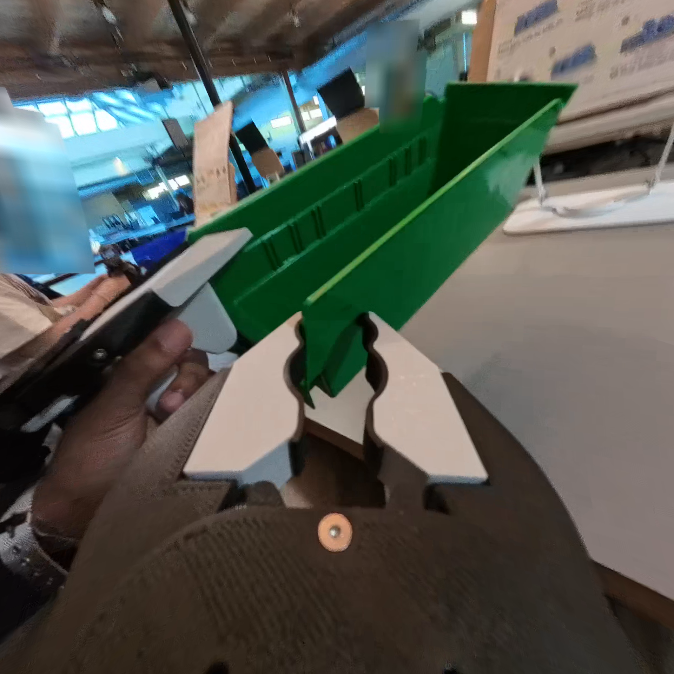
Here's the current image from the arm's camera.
What is the distance between the camera and the spot at <293, 506>? (in mm) Tell me briefly. -> 277 mm.
Compared with the spot at <559, 217>, is the table at <547, 346> farther from the camera? -> no
The spot at <172, 244> nearer to the lens than the spot at <159, 455>? -> no
